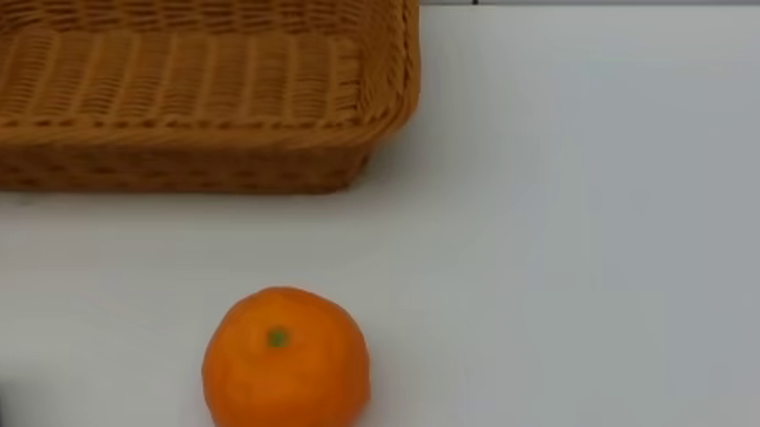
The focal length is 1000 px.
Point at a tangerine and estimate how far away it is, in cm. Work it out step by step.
Position in the image: (288, 373)
Opposite edges: (214, 337), (361, 411)
Size in pixels = √((361 − 214)² + (411 − 337)²) = 165 px
Physical size ≈ 7.0 cm
Depth = focal length × physical size / size in pixels = 1000 × 7.0 / 165 = 42.4 cm
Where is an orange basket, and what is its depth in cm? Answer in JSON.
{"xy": [130, 55], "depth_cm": 63.6}
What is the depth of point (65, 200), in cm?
55.6
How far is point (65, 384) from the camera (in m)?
0.47
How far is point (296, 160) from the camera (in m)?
0.52
